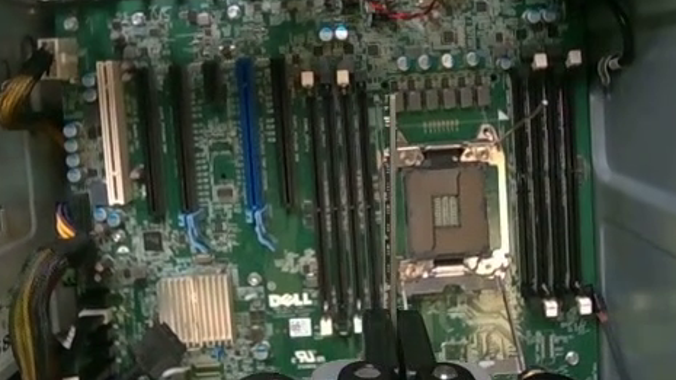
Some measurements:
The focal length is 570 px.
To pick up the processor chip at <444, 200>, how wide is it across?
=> ~5.0 centimetres
